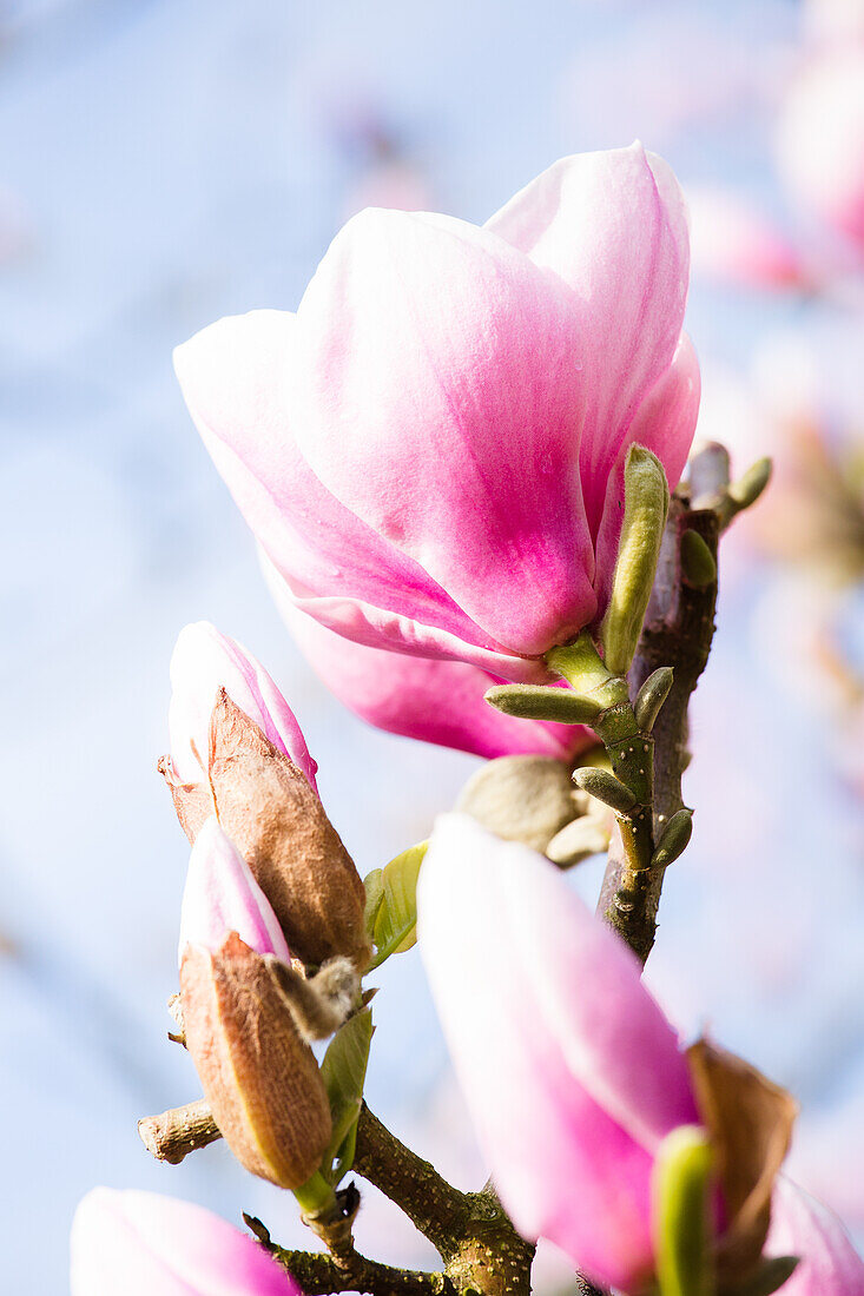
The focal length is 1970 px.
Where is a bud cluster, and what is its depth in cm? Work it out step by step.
Pixel: (257, 908)
Edge pixels: (222, 636), (288, 1184)
Span in pixels = √((288 - 222)² + (1184 - 636)²) = 552 px
Actual span ≈ 7.8 cm
Depth = focal length · actual span / span in pixels = 1970 · 7.8 / 552 = 27.8 cm
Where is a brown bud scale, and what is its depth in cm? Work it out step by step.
Pixel: (254, 1064)
Edge pixels: (196, 945), (299, 1183)
Span in pixels = √((299 - 196)² + (1183 - 945)²) = 259 px
Actual span ≈ 3.5 cm
Depth = focal length · actual span / span in pixels = 1970 · 3.5 / 259 = 26.6 cm
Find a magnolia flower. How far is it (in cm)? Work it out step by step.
Pixel: (463, 412)
Edge pixels: (288, 583), (681, 198)
Span in pixels = √((681 - 288)² + (583 - 198)²) = 550 px
Actual span ≈ 8.3 cm
Depth = focal length · actual span / span in pixels = 1970 · 8.3 / 550 = 29.7 cm
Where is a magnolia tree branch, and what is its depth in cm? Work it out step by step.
Pixel: (687, 661)
Edge pixels: (633, 949), (696, 509)
Span in pixels = √((696 - 633)² + (949 - 509)²) = 444 px
Actual span ≈ 8.0 cm
Depth = focal length · actual span / span in pixels = 1970 · 8.0 / 444 = 35.5 cm
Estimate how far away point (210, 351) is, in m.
0.30
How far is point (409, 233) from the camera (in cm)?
28.6
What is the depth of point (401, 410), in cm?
28.5
